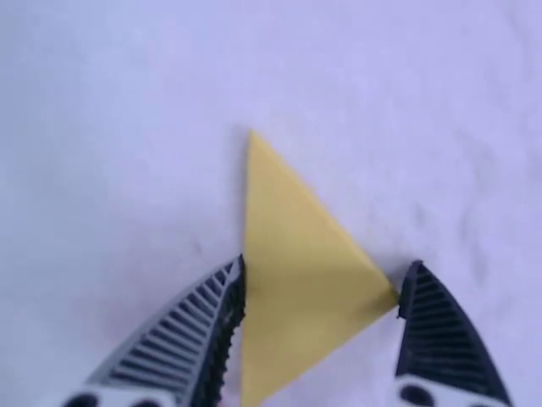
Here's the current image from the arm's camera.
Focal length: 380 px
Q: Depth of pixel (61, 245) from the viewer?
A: I'd estimate 0.125 m.
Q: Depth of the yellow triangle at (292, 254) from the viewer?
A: I'd estimate 0.115 m.
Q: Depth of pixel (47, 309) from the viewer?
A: I'd estimate 0.133 m.
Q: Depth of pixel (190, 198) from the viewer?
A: I'd estimate 0.116 m.
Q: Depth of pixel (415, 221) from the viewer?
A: I'd estimate 0.112 m.
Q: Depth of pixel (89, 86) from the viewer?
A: I'd estimate 0.110 m.
